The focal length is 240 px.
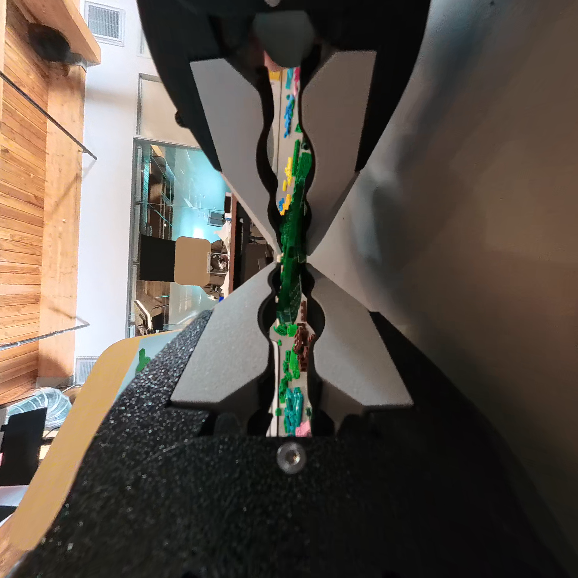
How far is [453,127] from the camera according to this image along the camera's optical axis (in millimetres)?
90

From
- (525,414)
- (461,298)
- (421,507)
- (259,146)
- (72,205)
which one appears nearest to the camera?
(421,507)

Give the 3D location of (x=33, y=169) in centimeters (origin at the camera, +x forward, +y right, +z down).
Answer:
(313.0, -330.1, -153.7)

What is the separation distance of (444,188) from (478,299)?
0.045m

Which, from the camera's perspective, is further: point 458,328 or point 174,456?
point 458,328

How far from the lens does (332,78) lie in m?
0.086

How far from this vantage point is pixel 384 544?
0.039m

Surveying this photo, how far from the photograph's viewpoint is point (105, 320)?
3.563 m

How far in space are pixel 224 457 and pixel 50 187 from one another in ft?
15.900

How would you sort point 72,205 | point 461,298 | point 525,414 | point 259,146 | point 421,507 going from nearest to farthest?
1. point 421,507
2. point 525,414
3. point 461,298
4. point 259,146
5. point 72,205

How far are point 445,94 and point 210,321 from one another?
126 millimetres

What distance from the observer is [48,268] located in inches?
131.23

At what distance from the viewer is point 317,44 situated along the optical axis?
0.317 feet

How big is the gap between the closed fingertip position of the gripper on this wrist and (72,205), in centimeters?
459.3

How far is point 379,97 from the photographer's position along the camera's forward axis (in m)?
0.089

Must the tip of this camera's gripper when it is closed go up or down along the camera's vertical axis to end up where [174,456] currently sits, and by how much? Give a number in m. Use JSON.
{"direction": "down", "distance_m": 0.050}

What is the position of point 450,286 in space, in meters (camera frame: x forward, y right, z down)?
(0.088, 0.059, -0.001)

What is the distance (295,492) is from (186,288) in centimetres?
425.1

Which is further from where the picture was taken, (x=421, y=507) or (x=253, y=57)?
(x=253, y=57)

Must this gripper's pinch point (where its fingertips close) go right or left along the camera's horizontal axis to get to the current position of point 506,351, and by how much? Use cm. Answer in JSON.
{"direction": "right", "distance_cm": 6.1}

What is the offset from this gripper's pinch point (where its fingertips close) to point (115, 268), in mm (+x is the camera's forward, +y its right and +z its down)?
(3442, -2568, -290)

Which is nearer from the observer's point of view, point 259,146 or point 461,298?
point 461,298

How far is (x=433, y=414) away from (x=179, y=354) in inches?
2.89

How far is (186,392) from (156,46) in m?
0.116

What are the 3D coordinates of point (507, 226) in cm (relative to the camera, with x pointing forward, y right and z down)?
(7.0, 6.3, -1.8)

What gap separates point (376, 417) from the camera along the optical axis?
0.199 feet

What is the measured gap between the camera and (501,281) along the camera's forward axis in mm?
71
